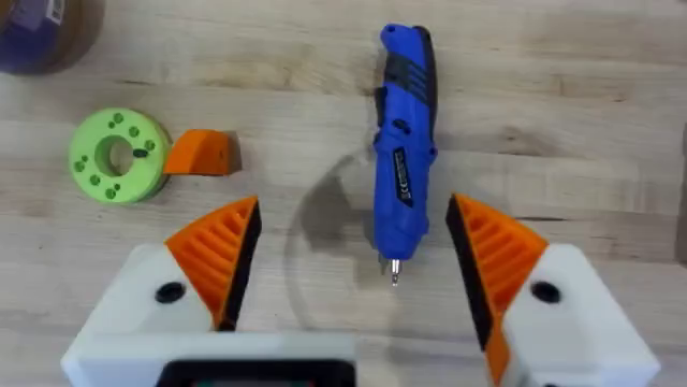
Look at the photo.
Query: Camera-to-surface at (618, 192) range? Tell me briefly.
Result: I'd say 36.5 centimeters.
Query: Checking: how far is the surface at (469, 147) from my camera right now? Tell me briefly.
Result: Estimated at 36.8 centimeters.
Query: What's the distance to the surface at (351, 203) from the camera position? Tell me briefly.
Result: Close to 37.2 centimeters.
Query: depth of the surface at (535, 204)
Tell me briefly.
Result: Roughly 36.7 centimeters from the viewpoint.
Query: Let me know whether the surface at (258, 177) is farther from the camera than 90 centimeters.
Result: no
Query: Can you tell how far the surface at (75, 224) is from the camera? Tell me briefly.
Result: 37.9 centimeters.
